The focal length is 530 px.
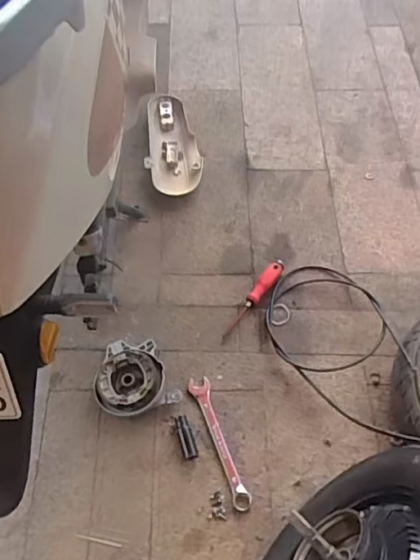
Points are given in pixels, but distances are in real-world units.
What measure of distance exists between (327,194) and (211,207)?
0.27 metres

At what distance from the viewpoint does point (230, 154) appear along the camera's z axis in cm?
125.9

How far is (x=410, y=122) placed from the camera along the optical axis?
1.33m

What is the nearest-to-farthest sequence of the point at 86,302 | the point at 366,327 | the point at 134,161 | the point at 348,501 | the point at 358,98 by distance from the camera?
1. the point at 86,302
2. the point at 348,501
3. the point at 366,327
4. the point at 134,161
5. the point at 358,98

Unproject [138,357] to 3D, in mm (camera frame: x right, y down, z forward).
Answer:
(-129, 140, 965)

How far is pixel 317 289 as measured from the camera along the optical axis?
3.577 ft

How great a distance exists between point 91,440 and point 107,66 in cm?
60.7

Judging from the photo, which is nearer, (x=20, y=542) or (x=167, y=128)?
(x=20, y=542)

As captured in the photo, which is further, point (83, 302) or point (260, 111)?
point (260, 111)

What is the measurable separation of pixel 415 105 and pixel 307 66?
0.29m

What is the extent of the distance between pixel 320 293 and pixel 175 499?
484 millimetres

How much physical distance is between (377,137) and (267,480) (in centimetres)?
84.7

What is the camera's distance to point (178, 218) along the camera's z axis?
1.17m

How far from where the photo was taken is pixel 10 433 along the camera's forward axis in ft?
1.90

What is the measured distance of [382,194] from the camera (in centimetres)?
121.8

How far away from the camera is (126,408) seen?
919mm

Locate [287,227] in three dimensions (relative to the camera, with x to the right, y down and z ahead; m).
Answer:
(0.169, -0.114, 1.161)

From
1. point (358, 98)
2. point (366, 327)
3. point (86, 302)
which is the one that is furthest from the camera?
point (358, 98)

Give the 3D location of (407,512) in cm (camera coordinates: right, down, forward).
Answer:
(24.7, 29.1, 66.2)

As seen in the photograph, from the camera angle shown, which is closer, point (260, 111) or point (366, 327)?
point (366, 327)

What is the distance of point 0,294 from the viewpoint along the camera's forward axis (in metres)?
0.51

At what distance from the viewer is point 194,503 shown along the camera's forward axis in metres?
0.87

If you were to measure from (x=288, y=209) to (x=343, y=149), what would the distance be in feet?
0.75
